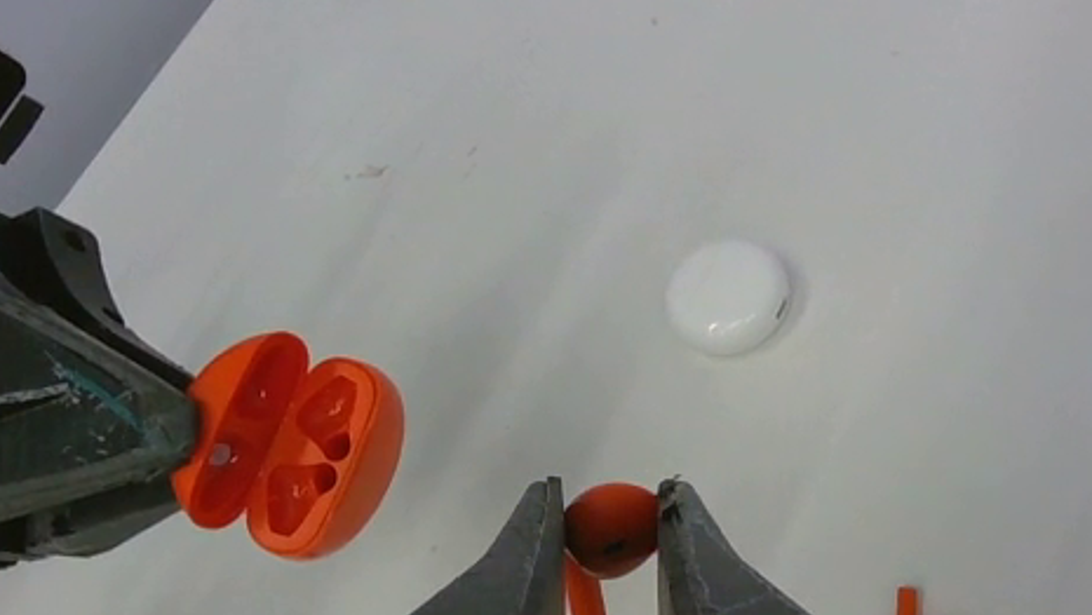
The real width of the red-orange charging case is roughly 4.5 cm.
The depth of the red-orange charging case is 21.0 cm.
